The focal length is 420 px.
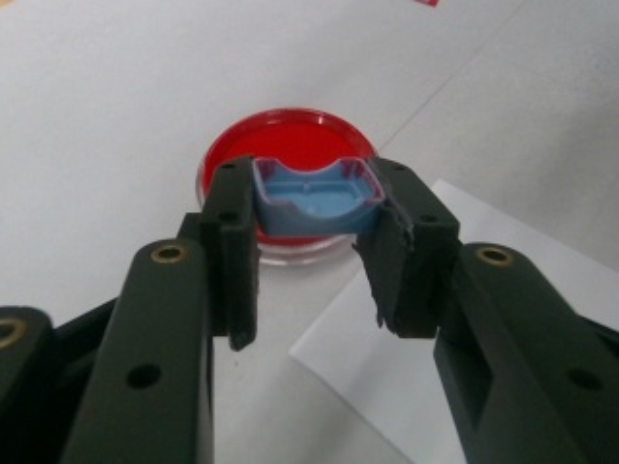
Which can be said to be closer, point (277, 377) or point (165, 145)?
point (277, 377)

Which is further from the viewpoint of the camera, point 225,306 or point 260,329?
point 260,329

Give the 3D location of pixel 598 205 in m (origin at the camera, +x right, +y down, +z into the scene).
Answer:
(0.122, -0.011, 0.186)

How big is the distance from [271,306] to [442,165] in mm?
104

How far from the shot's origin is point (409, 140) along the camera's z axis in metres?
0.21

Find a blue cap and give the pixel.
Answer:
(314,198)

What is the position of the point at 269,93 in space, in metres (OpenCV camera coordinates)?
(-0.022, -0.076, 0.228)

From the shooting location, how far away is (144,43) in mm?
256

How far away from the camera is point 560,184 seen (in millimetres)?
193

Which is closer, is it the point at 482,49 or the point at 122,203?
the point at 122,203

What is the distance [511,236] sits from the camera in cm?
17.7

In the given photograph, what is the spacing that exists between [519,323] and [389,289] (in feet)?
0.11

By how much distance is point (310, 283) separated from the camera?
0.16m

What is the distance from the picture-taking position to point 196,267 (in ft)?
0.24

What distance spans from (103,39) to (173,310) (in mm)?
266

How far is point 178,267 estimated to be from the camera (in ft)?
0.23

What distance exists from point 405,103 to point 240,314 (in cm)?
17.5

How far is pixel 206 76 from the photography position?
0.779 ft
